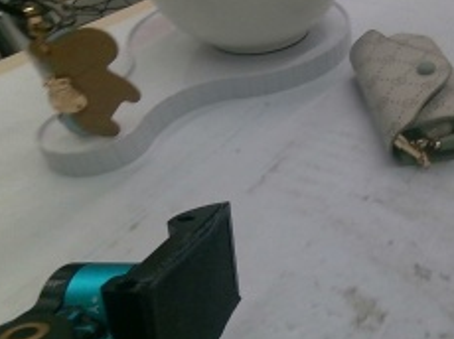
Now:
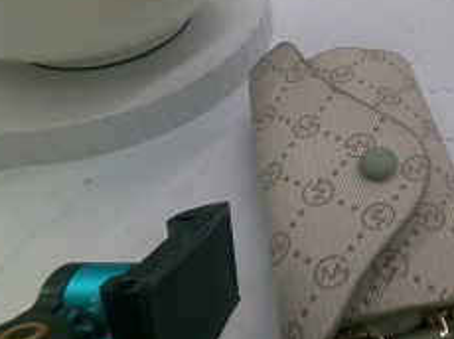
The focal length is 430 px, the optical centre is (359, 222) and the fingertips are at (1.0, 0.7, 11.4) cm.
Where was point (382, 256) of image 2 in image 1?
[432, 100]
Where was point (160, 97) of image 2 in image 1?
[301, 64]
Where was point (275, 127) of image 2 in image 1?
[371, 63]
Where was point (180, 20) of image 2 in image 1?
[305, 30]
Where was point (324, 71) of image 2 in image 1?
[394, 40]
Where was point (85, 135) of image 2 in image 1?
[261, 81]
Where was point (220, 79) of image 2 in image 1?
[329, 58]
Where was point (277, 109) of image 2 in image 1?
[371, 56]
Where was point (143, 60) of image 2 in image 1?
[285, 50]
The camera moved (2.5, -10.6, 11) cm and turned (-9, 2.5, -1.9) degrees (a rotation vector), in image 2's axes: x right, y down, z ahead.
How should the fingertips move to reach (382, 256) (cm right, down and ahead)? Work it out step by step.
In image 1: (432, 100)
Lens distortion: small
Corrected for the turn = (432, 100) rotated by (9, -2.5, 1.9) degrees = (422, 26)
Shift in y = 26 - 256 = -230 px
Pixels from centre = 26 - 222 = -196 px
Depth = (focal length * move down - pixels from centre * move ahead) / shift = (430 * (-10.6) - (-196) * 11) / (-230) = (-4558 - (-2156)) / (-230) = -2402 / (-230) = 10.4 cm
Right of the camera = (x - centre x) * depth / focal length = (382 - 359) * 10.4 / 430 = 0.6 cm
Down from the camera = (y - centre y) * depth / focal length = (256 - 222) * 10.4 / 430 = 0.8 cm
Offset = (right, down, depth) - fingertips = (0.6, 0.8, 10.4) - (1.0, 0.7, 11.4) = (-0.4, 0.1, -1.0) cm
Would the fingertips close on that exact spot? yes
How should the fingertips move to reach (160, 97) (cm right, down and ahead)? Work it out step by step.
In image 1: (301, 64)
Lens distortion: small
Corrected for the turn = (301, 64) rotated by (9, -2.5, 1.9) degrees = (283, -22)
Shift in x = 283 - 160 = 123 px
Pixels from centre = 283 - 359 = -76 px
Depth = (focal length * move right - pixels from centre * move ahead) / shift = (430 * 2.5 - (-76) * 11) / 123 = (1075 - (-836)) / 123 = 1911 / 123 = 15.5 cm
Right of the camera = (x - centre x) * depth / focal length = (160 - 359) * 15.5 / 430 = -7.2 cm
Down from the camera = (y - centre y) * depth / focal length = (97 - 222) * 15.5 / 430 = -4.5 cm
Offset = (right, down, depth) - fingertips = (-7.2, -4.5, 15.5) - (1.0, 0.7, 11.4) = (-8.2, -5.2, 4.1) cm
Would the fingertips close on that exact spot? no
